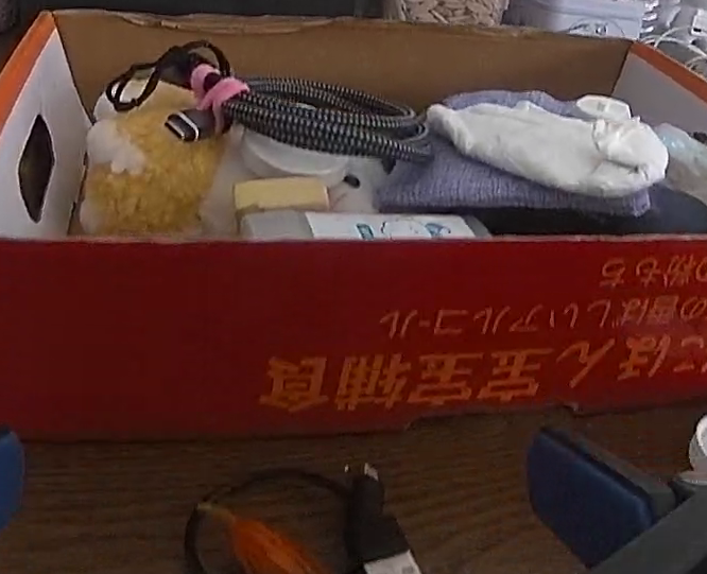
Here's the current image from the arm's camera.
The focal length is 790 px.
please estimate depth for the red cardboard box at column 388, row 346
Give it in cm. Tell me briefly.
Answer: Measured from the camera, the red cardboard box at column 388, row 346 is 22 cm away.
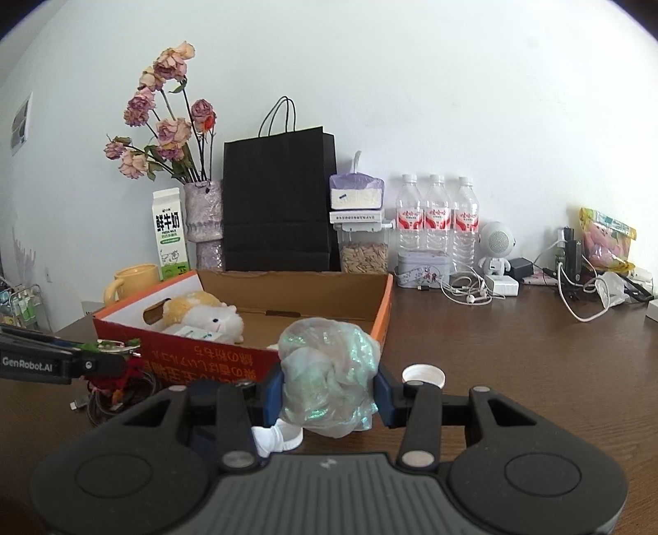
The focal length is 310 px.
please estimate depth for the spot at pixel column 413, row 109
Give it in cm. Tell me briefly.
Answer: Measured from the camera, the spot at pixel column 413, row 109 is 59 cm away.
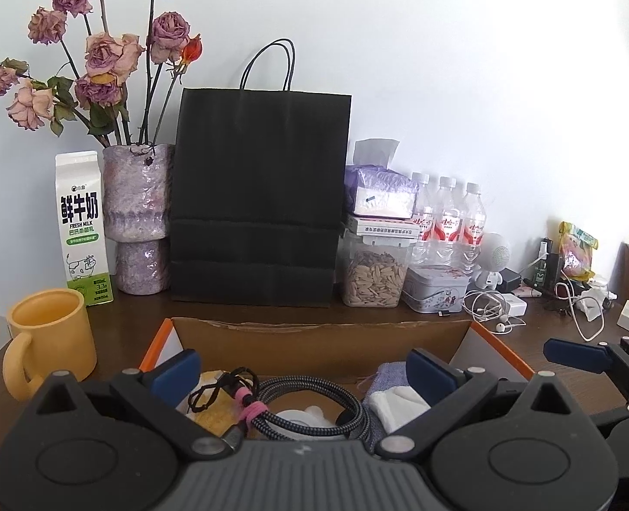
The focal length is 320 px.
please estimate depth for the seed jar at column 375, row 273
Give it in cm. Tell me briefly.
Answer: Measured from the camera, the seed jar at column 375, row 273 is 50 cm away.
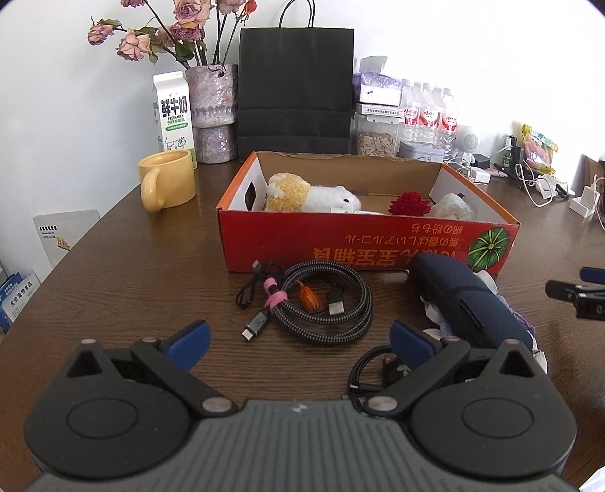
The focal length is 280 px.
please estimate depth for the yellow mug at column 166, row 184
Give it in cm. Tell me briefly.
Answer: Measured from the camera, the yellow mug at column 166, row 184 is 40 cm away.
